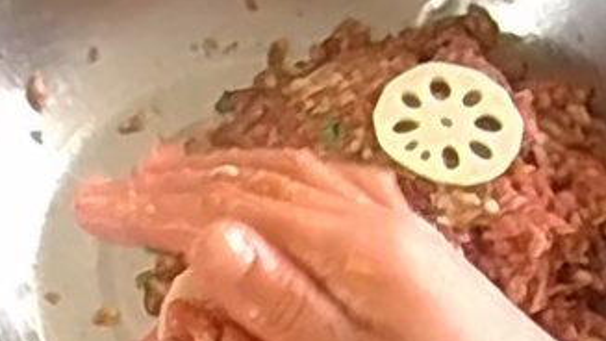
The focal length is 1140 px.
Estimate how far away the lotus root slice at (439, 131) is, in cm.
51.0
